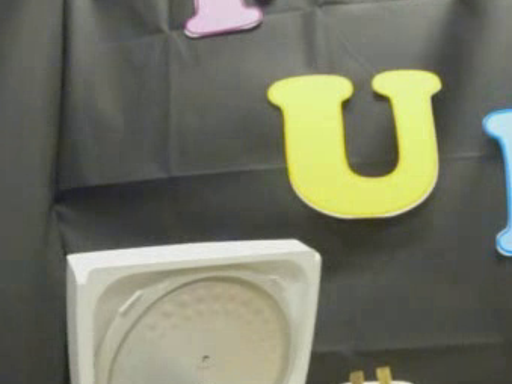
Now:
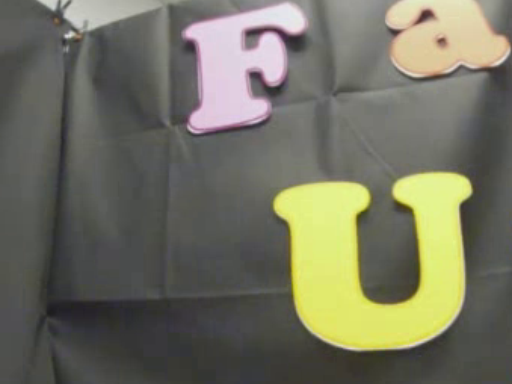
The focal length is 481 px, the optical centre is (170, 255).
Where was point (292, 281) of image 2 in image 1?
[286, 157]
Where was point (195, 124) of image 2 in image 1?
[192, 29]
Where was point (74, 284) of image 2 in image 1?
[82, 171]
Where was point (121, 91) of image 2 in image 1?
[120, 3]
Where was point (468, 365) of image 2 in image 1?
[445, 235]
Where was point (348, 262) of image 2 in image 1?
[335, 141]
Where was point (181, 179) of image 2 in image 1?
[181, 74]
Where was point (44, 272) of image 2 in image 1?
[52, 163]
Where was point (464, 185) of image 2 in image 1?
[434, 81]
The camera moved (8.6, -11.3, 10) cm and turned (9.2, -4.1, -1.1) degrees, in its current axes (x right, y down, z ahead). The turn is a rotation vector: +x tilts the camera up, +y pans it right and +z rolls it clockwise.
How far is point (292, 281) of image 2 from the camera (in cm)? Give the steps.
In image 1: (286, 157)
Lens distortion: too large to triangulate
Depth ~ 83.5 cm
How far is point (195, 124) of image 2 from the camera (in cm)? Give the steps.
In image 1: (192, 29)
Lens distortion: too large to triangulate
Depth ~ 103.8 cm
